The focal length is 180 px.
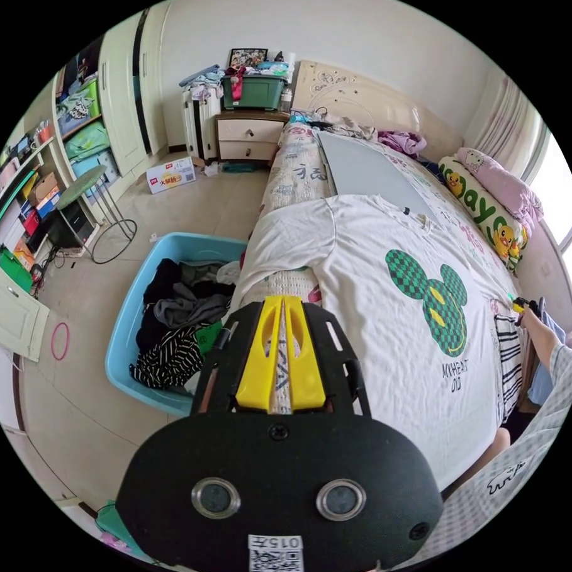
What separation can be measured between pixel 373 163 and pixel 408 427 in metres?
0.95

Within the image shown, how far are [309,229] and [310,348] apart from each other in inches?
11.62

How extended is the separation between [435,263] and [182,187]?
5.184ft

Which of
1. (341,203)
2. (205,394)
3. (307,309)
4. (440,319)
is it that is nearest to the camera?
(205,394)

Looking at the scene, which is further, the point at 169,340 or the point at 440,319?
the point at 169,340

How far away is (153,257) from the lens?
49.1cm

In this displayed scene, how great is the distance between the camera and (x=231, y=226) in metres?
0.95

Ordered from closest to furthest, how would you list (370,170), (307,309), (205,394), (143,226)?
(205,394)
(307,309)
(370,170)
(143,226)

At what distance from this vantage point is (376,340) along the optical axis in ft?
0.74

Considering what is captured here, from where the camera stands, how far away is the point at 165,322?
435mm

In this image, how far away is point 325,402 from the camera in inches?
2.33

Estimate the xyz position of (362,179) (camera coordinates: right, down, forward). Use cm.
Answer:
(25.8, -35.8, 50.1)

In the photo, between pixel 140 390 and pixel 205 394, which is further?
pixel 140 390

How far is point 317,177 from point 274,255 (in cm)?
36.4

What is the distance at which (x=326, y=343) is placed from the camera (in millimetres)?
82

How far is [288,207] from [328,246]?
150mm

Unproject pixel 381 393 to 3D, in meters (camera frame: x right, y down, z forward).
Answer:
(0.128, 0.141, 0.188)

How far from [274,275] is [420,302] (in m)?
0.27

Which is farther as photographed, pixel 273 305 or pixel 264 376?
pixel 273 305

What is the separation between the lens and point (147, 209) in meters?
0.97

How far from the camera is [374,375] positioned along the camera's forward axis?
0.20 meters

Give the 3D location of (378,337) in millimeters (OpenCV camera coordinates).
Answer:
(133, 73, 228)

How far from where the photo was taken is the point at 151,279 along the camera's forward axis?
0.50 m
